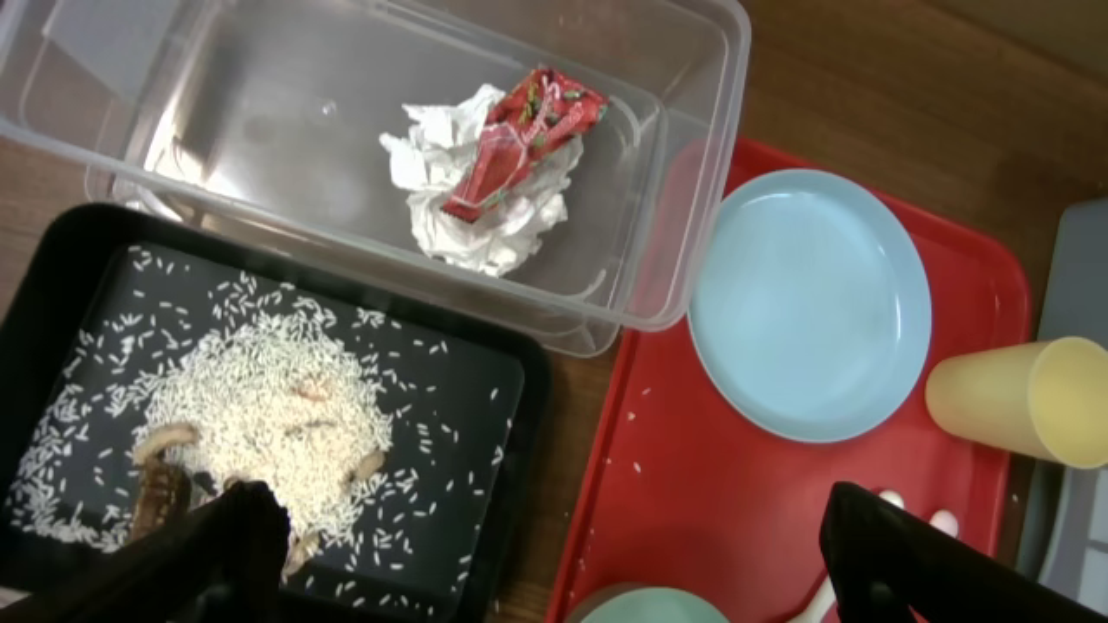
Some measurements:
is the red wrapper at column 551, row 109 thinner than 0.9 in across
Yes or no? no
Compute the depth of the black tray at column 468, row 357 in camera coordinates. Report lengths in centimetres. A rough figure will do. Roughly 34 cm from the viewpoint.
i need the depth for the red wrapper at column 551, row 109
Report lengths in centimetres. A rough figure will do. Its depth is about 34 cm.
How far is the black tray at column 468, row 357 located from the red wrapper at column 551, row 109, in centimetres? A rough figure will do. Roughly 16 cm in a straight line.
